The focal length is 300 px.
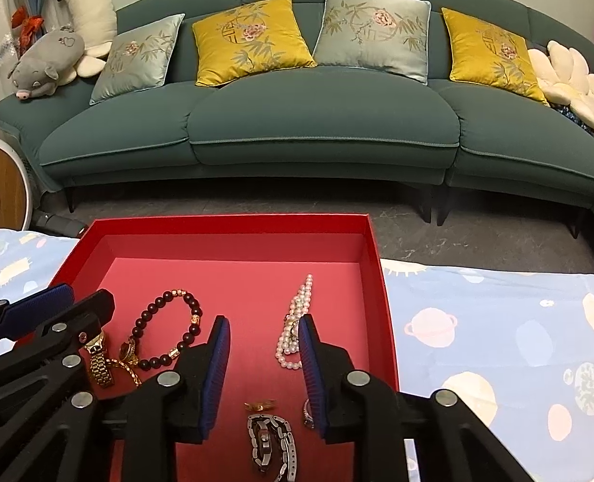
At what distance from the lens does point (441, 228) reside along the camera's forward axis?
85.5 centimetres

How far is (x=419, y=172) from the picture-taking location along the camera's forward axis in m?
0.728

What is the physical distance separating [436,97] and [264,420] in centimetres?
82.8

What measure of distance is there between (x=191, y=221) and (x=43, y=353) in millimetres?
163

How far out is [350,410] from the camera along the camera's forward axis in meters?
0.070

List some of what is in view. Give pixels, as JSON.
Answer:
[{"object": "dark metal link bracelet", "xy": [276, 448]}]

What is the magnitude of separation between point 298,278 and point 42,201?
1.658 meters

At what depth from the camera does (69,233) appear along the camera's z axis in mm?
878

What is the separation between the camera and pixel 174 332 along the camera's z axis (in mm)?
195

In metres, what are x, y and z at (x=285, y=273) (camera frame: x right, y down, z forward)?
(-0.009, 0.026, 0.235)

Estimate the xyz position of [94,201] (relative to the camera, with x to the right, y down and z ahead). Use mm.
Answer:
(-903, -182, 1091)

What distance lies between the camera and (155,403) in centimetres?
6.1

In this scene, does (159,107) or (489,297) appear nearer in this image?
(489,297)

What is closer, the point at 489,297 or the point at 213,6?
the point at 489,297

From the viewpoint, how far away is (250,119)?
2.200ft

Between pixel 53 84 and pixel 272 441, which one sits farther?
pixel 53 84

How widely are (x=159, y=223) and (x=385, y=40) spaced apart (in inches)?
38.61

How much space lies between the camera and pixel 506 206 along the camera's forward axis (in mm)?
935
